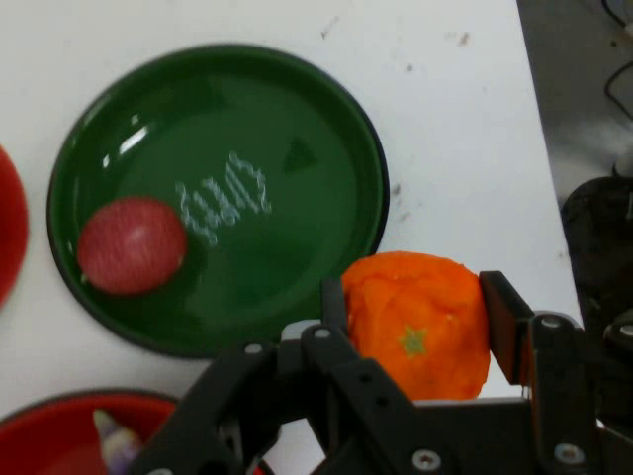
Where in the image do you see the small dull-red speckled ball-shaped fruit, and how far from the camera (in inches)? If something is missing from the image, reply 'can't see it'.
<132, 244>, 14 in

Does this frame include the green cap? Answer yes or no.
No.

